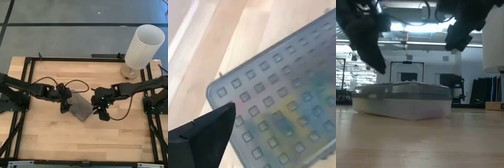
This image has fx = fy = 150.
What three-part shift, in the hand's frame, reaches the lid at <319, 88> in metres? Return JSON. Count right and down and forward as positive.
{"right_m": 0.034, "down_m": -0.003, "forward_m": 0.039}
